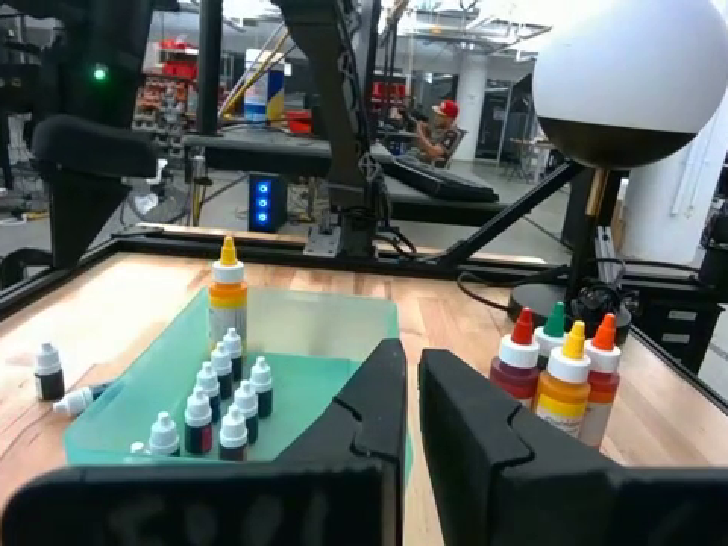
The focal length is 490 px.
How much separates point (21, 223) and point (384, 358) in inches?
144.32

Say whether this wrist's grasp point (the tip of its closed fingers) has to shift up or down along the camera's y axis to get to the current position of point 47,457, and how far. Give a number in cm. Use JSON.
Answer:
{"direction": "down", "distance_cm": 12.6}

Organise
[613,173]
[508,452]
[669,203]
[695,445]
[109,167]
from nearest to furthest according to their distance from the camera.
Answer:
[508,452] → [109,167] → [695,445] → [613,173] → [669,203]

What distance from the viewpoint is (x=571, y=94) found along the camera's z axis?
644 millimetres

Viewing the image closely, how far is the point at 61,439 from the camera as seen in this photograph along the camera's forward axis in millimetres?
410

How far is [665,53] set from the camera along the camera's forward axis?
58.8 cm

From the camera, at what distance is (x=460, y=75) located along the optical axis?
14.434ft

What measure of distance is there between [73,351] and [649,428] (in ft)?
2.11

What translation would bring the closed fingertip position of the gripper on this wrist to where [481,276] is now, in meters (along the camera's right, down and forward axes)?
(0.224, -0.012, 0.875)

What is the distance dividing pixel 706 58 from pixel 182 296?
74.4 centimetres

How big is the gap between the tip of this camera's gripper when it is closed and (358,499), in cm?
7.5

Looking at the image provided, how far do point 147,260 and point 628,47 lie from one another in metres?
0.77

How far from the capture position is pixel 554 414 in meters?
0.36

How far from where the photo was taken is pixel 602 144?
0.66m

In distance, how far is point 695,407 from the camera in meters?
0.58

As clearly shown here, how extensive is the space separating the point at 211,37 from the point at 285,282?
0.72 meters

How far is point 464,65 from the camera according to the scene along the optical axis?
14.354 ft

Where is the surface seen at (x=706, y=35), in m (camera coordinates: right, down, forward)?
(0.407, -0.282, 0.574)

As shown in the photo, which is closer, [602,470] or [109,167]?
[602,470]

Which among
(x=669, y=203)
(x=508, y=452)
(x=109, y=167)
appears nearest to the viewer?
(x=508, y=452)

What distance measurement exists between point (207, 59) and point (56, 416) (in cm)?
101.9

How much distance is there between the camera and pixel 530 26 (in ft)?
13.88

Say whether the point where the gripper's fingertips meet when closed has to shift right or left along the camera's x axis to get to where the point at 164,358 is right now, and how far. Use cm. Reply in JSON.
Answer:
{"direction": "left", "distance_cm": 20.3}

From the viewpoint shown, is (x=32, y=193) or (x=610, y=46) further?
(x=32, y=193)

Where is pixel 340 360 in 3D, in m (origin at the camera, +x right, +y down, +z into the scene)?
(-0.028, 0.105, 0.592)

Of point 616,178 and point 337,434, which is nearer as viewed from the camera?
point 337,434

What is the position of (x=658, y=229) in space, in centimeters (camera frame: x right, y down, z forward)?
(216.2, -31.6, 353.9)
